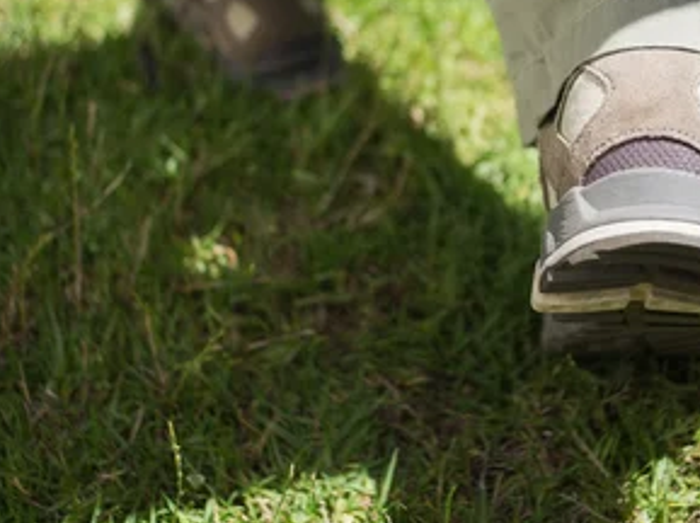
1. Camera distance of the grey hiking shoe at x=655, y=211? Reply in plain English.
The camera is 679 mm from the grey hiking shoe at x=655, y=211.
